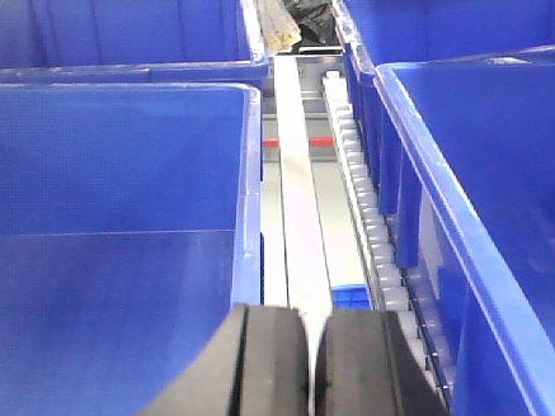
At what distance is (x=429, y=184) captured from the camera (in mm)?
418

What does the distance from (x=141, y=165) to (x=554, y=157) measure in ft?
1.415

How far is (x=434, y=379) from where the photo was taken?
0.480 metres

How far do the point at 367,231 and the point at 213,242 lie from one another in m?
0.169

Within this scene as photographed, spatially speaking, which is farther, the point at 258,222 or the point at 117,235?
the point at 117,235

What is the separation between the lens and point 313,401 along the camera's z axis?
3.73 inches

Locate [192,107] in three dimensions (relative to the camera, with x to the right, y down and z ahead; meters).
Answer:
(-0.078, -0.093, 0.580)

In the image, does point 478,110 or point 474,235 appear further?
point 478,110

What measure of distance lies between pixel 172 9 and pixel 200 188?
0.455m

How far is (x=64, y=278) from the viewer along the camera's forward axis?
22.87 inches

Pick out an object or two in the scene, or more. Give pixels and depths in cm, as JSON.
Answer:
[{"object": "roller rail", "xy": [370, 217], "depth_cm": 69.5}]

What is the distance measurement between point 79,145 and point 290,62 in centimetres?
56.4

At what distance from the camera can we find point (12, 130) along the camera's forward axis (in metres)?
0.581

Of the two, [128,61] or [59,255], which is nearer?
[59,255]

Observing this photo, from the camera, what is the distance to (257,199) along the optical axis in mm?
419

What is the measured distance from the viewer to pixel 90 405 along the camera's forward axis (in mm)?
458

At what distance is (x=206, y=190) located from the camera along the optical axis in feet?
2.032

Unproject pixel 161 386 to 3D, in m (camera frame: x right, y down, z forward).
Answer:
(-0.087, 0.134, 0.473)
